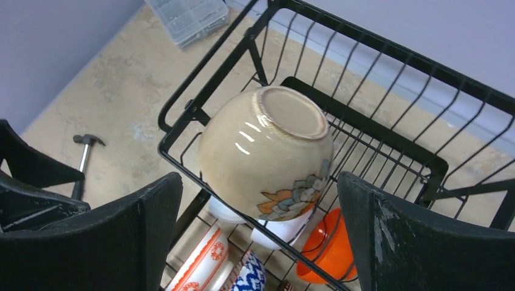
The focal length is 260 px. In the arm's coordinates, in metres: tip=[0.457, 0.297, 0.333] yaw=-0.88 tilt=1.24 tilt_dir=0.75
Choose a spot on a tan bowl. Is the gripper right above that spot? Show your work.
Tan bowl: at (267, 151)
Where the gripper would land: (266, 186)
Offset right in the image ≈ 0.002 m
Offset up in the image ≈ 0.020 m
Image right, in the arm's axes = (cos(yaw), sin(yaw)) = (cos(-0.88), sin(-0.88)) = (0.637, -0.771)
Image up, in the arm's axes = (-sin(yaw), cos(yaw)) = (0.771, 0.637)
Move = offset right × image right + offset up × image up = 0.002 × (0.637, -0.771) + 0.020 × (0.771, 0.637) = (0.017, 0.011) m
Goal = tip + move = (0.457, 0.297) + (0.017, 0.011) = (0.474, 0.308) m
Length of the move = √(0.017² + 0.011²) = 0.02025 m
Lined up (within 0.02 m)? 0.02025 ≥ 0.02, so no
